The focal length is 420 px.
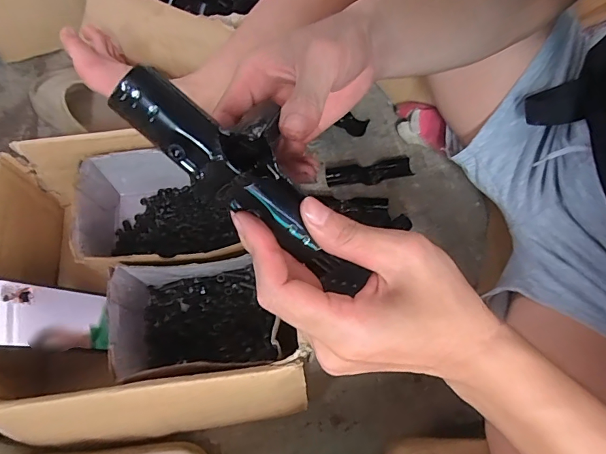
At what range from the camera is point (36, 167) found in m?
0.527

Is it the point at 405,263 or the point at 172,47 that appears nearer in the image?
the point at 405,263

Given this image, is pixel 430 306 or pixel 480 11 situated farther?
pixel 480 11

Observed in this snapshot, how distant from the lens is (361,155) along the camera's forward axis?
2.130 feet

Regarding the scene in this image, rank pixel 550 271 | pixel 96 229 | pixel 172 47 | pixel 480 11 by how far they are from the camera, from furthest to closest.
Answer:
pixel 172 47 → pixel 96 229 → pixel 550 271 → pixel 480 11

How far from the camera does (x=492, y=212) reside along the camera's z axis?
2.000ft

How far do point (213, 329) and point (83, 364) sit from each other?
15.0 centimetres

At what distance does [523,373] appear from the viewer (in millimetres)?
219

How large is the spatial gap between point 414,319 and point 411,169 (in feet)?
1.567

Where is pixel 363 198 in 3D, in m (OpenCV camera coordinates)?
(0.088, -0.041, 0.615)

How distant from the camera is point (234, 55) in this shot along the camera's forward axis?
20.90 inches

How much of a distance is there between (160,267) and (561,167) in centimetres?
44.2

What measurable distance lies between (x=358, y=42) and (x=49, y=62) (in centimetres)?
67.2

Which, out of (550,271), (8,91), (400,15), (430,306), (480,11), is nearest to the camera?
(430,306)

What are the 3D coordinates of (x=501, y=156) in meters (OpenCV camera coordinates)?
(0.237, -0.084, 0.501)

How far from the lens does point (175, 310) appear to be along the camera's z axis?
529 mm

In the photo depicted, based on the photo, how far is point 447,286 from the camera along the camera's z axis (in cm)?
21.1

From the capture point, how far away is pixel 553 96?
0.431 meters

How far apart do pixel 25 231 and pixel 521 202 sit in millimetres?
588

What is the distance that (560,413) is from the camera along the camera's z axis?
215mm

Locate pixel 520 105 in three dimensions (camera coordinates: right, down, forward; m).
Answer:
(0.248, -0.138, 0.480)

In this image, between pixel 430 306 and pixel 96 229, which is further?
pixel 96 229

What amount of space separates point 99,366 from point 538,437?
0.449m
